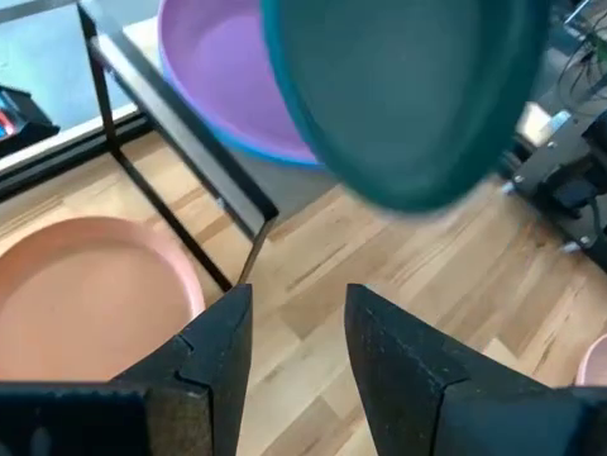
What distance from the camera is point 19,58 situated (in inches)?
56.45

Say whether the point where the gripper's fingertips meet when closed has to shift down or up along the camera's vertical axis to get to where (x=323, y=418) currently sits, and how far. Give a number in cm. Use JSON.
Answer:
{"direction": "down", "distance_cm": 14.8}

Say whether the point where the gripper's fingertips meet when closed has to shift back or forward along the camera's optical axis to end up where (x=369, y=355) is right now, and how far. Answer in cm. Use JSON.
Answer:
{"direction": "back", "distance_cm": 2.2}

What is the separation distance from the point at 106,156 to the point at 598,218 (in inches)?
23.71

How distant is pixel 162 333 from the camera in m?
0.35

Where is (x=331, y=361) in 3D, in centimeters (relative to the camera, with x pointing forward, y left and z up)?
(38.9, -2.6, -12.6)

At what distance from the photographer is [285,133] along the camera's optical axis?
265 mm

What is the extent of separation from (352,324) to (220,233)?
330 mm

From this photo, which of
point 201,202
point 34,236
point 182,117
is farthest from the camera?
point 201,202

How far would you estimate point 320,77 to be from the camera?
0.17 metres

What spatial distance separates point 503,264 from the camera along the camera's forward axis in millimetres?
513

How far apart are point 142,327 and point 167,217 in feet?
0.37

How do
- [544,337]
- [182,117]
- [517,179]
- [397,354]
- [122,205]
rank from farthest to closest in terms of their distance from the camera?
[517,179] → [544,337] → [122,205] → [182,117] → [397,354]

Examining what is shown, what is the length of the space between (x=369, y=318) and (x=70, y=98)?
1.67 m

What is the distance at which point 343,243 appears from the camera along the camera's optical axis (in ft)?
1.49

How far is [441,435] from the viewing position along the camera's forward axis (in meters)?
0.06

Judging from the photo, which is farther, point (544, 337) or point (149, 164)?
point (544, 337)

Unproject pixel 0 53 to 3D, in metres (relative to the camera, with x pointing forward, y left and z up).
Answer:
(1.420, 1.128, 0.650)

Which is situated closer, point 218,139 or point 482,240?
point 218,139

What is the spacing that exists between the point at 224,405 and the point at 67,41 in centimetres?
190.4

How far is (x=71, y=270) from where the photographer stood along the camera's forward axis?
348mm

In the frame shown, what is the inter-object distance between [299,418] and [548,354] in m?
0.30

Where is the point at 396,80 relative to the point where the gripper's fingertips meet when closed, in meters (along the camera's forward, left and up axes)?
(0.086, -0.043, 0.089)

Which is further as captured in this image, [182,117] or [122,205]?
[122,205]

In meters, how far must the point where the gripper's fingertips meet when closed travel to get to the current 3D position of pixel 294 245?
0.32

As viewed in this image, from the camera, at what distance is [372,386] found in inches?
3.42

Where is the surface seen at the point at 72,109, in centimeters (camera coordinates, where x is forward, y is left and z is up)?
(140.3, 83.2, 42.7)
